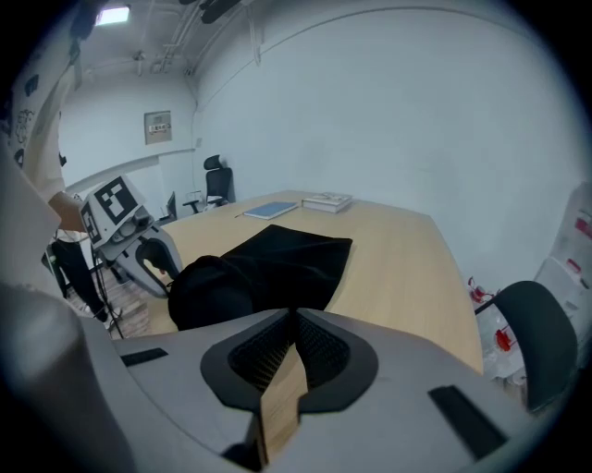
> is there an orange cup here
no
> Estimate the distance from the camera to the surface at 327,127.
78 centimeters from the camera.
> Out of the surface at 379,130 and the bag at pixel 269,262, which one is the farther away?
I'd go with the surface at 379,130.
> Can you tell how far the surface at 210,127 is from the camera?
Depth: 165 centimeters.
